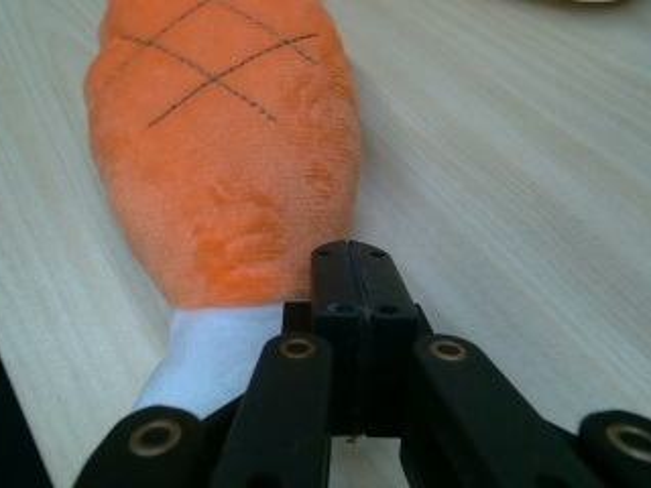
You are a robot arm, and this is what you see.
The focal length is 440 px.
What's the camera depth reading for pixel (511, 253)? about 13.5 cm
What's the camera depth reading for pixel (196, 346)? about 8.2 cm
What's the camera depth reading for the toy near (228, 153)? about 10.0 cm
